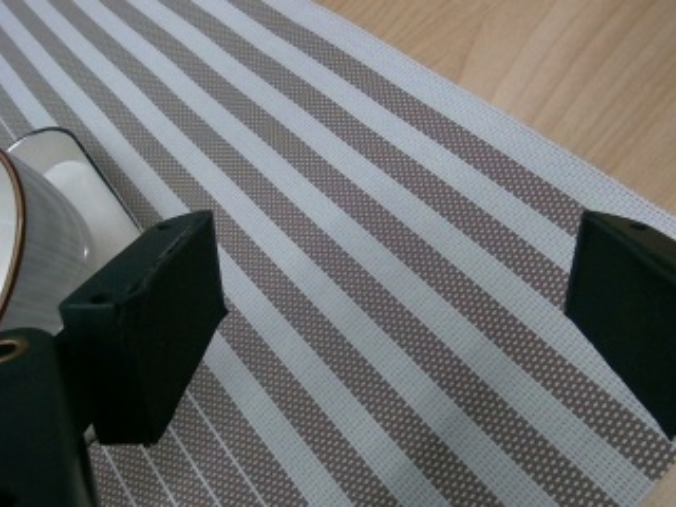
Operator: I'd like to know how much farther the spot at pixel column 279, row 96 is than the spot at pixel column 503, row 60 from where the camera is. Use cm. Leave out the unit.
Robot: 3.1
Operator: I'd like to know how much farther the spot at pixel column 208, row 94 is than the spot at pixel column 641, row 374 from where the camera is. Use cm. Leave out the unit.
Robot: 16.1
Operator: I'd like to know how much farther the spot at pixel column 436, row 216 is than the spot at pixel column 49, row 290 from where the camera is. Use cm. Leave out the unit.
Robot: 2.9
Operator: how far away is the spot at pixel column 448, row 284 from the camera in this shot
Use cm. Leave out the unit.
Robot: 16.1
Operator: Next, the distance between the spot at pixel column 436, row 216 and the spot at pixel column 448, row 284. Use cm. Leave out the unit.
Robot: 2.7
